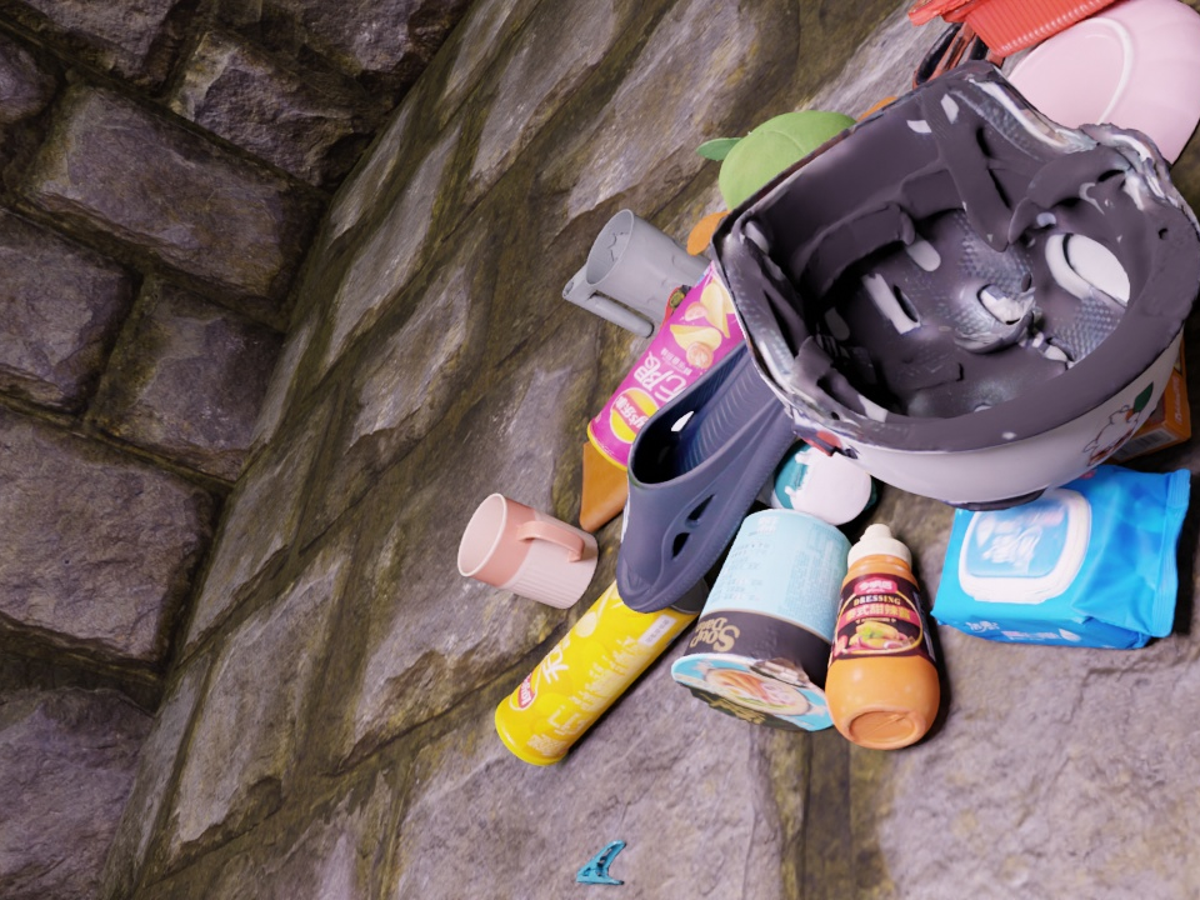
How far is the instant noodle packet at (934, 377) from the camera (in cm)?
77.1
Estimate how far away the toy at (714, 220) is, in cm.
98.8
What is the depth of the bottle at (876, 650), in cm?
70.5
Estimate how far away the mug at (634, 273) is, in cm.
115.0
